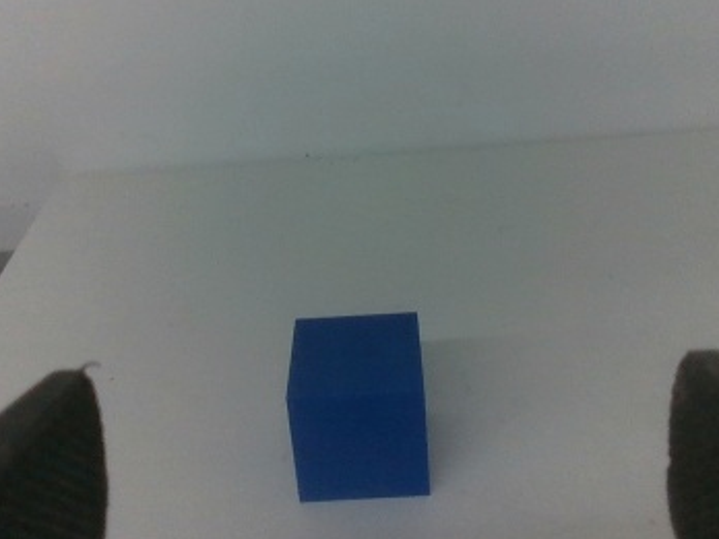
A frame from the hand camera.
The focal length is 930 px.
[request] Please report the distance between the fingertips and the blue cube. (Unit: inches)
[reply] About 8.8in.
